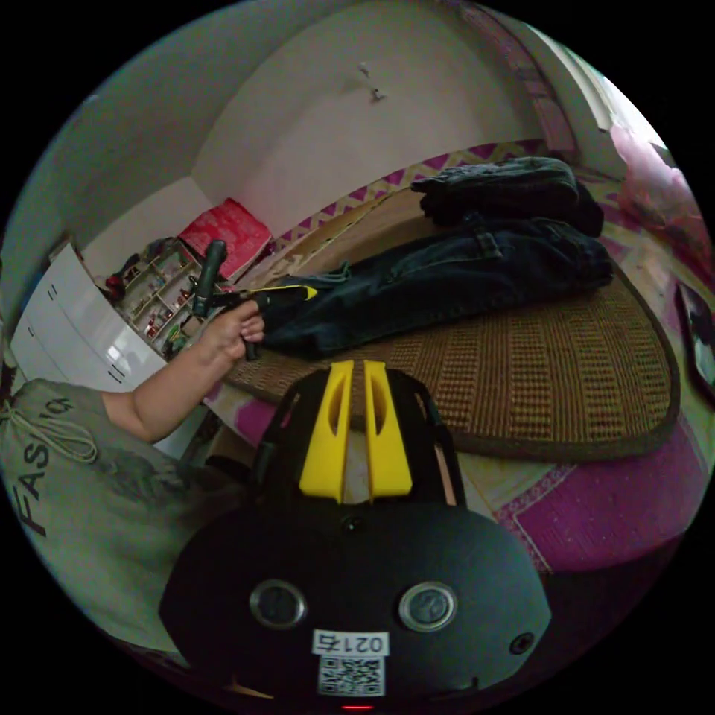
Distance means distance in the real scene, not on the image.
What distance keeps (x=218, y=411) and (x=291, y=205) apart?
3.625 meters

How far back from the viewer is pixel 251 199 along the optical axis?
289.5 cm

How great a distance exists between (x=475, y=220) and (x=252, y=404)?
769 mm

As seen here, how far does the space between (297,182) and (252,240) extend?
4.873ft

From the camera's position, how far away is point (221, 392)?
68.2 cm

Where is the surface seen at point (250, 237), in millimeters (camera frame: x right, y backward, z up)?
(-2044, -3289, 2416)

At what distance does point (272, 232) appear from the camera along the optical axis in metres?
3.435

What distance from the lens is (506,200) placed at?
1.108 feet

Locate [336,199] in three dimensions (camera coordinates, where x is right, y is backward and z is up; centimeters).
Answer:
(-30.3, -248.7, 238.1)

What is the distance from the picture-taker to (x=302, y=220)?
9.836 feet

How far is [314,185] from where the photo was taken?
2392 mm

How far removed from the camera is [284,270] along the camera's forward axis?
3.579ft

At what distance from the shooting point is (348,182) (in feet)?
7.189

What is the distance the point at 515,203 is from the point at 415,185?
1.116 feet

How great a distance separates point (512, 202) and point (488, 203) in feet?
0.229

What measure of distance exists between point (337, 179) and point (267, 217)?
1.739 metres

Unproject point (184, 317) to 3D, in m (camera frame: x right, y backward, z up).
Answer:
(-3.227, -3.070, 0.866)

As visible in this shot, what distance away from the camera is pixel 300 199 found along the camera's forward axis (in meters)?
2.664
